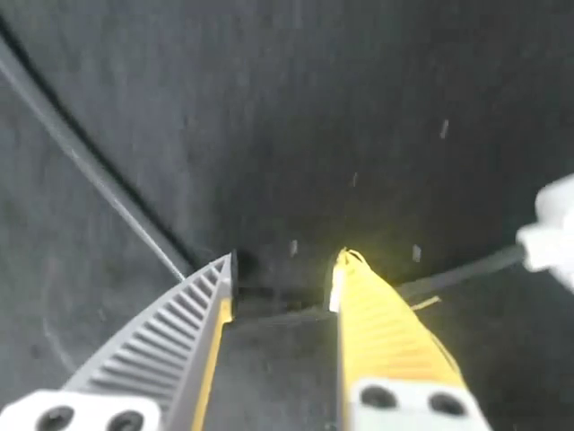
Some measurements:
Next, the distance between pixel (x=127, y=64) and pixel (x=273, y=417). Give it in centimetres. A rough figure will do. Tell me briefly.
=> Roughly 13 centimeters.
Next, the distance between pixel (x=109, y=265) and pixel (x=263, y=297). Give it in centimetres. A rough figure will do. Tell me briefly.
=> Roughly 5 centimeters.
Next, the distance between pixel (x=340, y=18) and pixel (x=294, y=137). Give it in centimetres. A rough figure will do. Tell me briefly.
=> Roughly 3 centimeters.
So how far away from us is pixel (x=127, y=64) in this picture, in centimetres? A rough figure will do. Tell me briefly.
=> It's roughly 11 centimeters from the lens.
